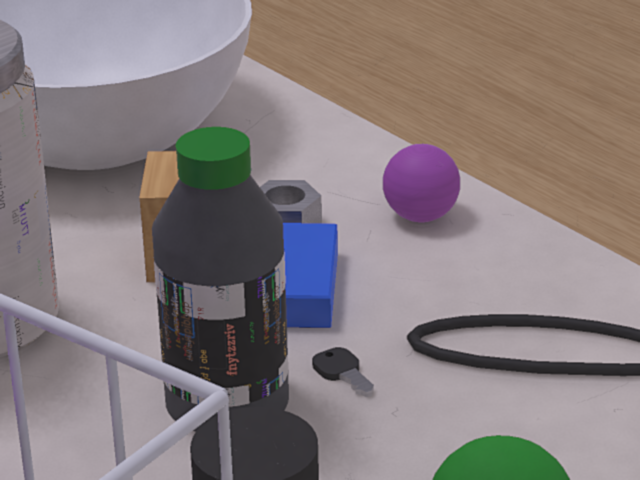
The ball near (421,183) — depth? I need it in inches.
35.0 inches.

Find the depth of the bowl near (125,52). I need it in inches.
41.3 inches.

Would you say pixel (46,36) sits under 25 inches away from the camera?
No.

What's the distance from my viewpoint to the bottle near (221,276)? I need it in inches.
28.4 inches.

